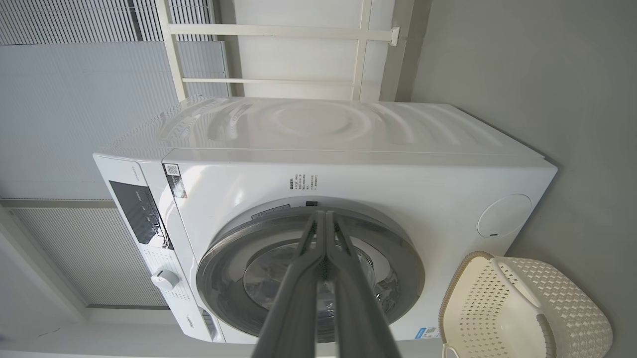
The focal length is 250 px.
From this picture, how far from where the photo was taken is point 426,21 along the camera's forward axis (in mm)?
904

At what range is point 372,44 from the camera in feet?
3.530

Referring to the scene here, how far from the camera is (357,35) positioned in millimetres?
1017
